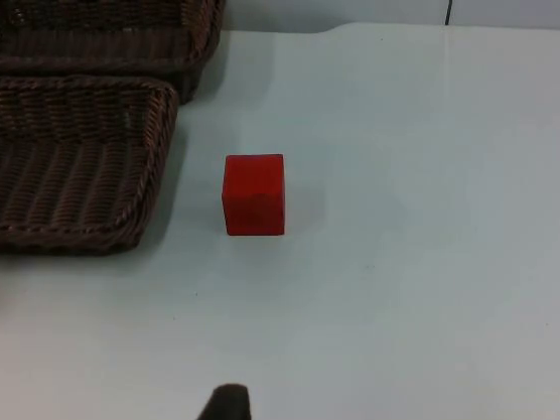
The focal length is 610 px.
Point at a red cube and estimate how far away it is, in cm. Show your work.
Position in the image: (255, 194)
Opposite edges: (253, 155), (253, 235)
Apparent size = 235 - 155 = 80 px
Physical size ≈ 6.6 cm
Depth = focal length × physical size / apparent size = 610 × 6.6 / 80 = 50.3 cm
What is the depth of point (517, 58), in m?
0.671
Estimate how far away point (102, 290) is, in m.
0.488
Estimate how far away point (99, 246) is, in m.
0.462
